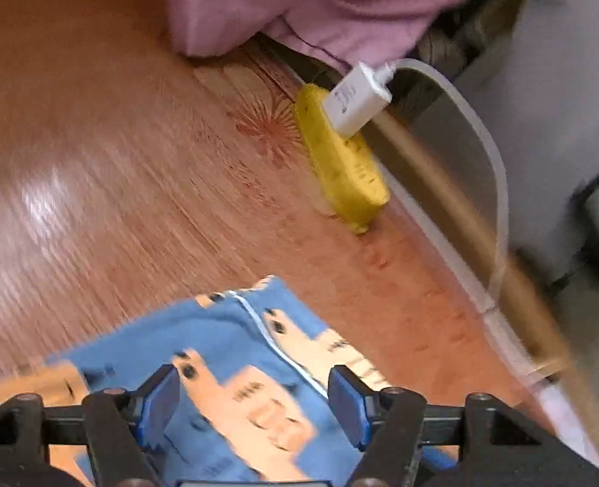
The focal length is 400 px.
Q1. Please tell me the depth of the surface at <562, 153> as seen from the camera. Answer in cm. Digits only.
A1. 136.0

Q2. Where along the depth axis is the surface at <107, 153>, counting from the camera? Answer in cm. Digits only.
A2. 23.8

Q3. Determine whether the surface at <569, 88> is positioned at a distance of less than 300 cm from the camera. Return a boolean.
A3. True

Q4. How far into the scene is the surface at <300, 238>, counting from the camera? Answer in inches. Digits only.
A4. 12.3

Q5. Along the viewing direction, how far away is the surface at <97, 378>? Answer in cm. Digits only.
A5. 16.5

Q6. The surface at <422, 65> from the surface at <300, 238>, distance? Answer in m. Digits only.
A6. 0.359

